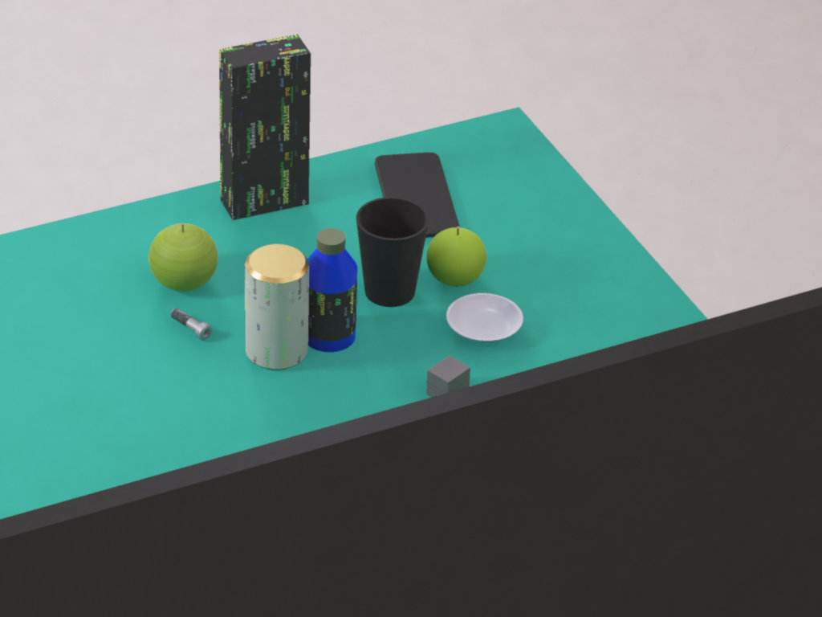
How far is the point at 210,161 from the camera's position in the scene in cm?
486.1

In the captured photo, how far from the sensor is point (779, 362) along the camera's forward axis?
2345 mm

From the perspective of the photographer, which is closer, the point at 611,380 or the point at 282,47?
the point at 611,380

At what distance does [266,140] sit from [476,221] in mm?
258

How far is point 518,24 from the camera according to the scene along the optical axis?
522.4cm

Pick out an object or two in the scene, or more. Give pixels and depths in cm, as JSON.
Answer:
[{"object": "block", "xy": [447, 377], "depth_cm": 305.5}, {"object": "phone", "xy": [419, 185], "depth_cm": 336.5}]

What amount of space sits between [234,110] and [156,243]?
174mm

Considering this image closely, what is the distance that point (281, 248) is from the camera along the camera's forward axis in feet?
10.08

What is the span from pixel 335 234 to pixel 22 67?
2.10 metres

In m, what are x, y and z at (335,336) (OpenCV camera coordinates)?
(-0.080, 0.029, 3.120)

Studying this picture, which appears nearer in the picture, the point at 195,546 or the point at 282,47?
the point at 195,546

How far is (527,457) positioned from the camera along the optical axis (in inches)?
89.67

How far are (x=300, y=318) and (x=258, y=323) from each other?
4.4 centimetres

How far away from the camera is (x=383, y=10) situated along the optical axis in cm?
524.7

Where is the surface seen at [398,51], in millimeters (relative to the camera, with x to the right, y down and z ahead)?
(-22, -449, 5143)

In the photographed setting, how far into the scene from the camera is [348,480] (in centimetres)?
220.4

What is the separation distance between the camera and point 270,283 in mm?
3032

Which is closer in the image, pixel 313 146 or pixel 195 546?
pixel 195 546
